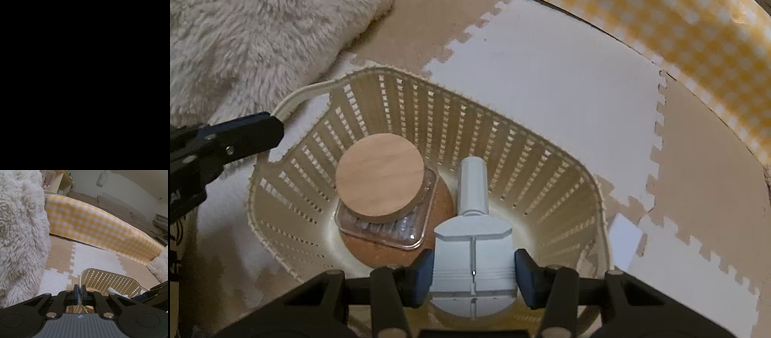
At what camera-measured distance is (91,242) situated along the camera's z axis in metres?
0.59

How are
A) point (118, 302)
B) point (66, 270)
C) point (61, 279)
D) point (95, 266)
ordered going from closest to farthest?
1. point (118, 302)
2. point (61, 279)
3. point (66, 270)
4. point (95, 266)

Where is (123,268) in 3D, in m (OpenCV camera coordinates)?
(0.217, 0.077, 0.501)

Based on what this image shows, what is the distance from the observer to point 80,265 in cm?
39.3

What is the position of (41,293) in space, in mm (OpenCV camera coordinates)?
(-113, 105, 223)

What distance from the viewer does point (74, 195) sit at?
1.37 metres

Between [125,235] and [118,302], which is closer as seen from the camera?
[118,302]

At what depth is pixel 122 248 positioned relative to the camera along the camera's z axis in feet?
1.98

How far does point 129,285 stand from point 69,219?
436 mm

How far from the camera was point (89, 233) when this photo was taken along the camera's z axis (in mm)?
556

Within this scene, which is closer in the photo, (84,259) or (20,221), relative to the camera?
(20,221)

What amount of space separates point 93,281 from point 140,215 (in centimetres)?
228.8

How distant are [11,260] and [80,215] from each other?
1.460 ft

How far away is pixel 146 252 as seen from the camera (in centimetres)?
61.3

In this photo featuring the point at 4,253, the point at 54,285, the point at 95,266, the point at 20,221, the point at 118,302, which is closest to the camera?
the point at 118,302

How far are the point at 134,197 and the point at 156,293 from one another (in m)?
2.23

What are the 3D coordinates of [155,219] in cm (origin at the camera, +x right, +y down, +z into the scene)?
(175.6, -89.4, 179.1)

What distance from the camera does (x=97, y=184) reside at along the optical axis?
154.6 centimetres

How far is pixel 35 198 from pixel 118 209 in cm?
173.3

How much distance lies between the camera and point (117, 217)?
1.48m

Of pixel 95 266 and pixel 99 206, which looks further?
pixel 99 206

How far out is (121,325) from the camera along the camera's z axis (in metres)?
0.04

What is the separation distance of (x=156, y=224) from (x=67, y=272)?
2469mm
